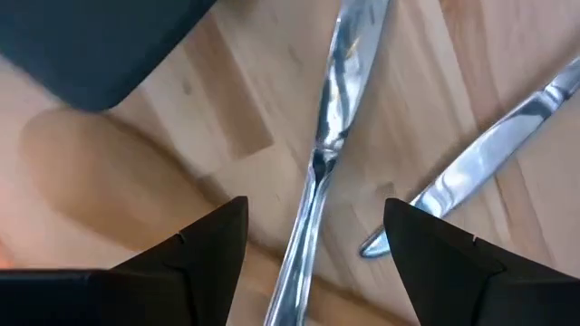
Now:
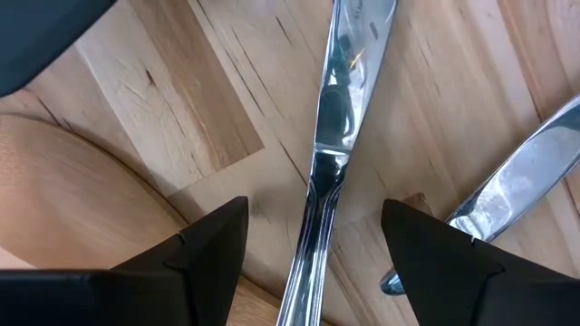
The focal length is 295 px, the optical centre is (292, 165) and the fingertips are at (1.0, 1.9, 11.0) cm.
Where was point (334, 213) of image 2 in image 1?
[324, 198]
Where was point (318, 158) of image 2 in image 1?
[315, 154]
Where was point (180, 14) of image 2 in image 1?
[214, 39]
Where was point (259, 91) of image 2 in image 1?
[271, 100]
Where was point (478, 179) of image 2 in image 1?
[434, 173]
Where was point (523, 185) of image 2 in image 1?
[466, 178]
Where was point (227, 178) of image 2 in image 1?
[243, 167]
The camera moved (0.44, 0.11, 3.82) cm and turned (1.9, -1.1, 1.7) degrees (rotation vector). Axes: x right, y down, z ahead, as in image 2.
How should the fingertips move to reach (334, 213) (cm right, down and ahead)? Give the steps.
In image 1: (324, 198)
Lens distortion: small
Corrected for the turn = (324, 198) rotated by (-1.9, 1.1, -1.7) degrees = (331, 207)
Shift in y = 207 - 213 = -6 px, too small to triangulate
Depth by eye: about 11.6 cm
Right of the camera = (x - centre x) * depth / focal length = (334 - 292) * 11.6 / 295 = 1.7 cm
Down from the camera = (y - centre y) * depth / focal length = (213 - 165) * 11.6 / 295 = 1.9 cm
Offset = (right, down, depth) - fingertips = (1.7, 1.9, 11.6) - (1.0, 1.9, 11.0) = (0.7, 0.0, 0.6) cm
Is that point where the fingertips would close? maybe
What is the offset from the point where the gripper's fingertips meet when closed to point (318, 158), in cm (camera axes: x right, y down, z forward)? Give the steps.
In image 1: (315, 154)
Lens distortion: small
Corrected for the turn = (315, 154) rotated by (-1.9, 1.1, -1.7) degrees = (320, 163)
Shift in y = 163 - 158 = 5 px, too small to triangulate
Depth by eye: about 11.1 cm
Right of the camera = (x - centre x) * depth / focal length = (318 - 292) * 11.1 / 295 = 1.0 cm
Down from the camera = (y - centre y) * depth / focal length = (158 - 165) * 11.1 / 295 = -0.3 cm
Offset = (right, down, depth) - fingertips = (1.0, -0.3, 11.1) - (1.0, 1.9, 11.0) = (0.0, -2.2, 0.1) cm
Is that point where the fingertips would close? no
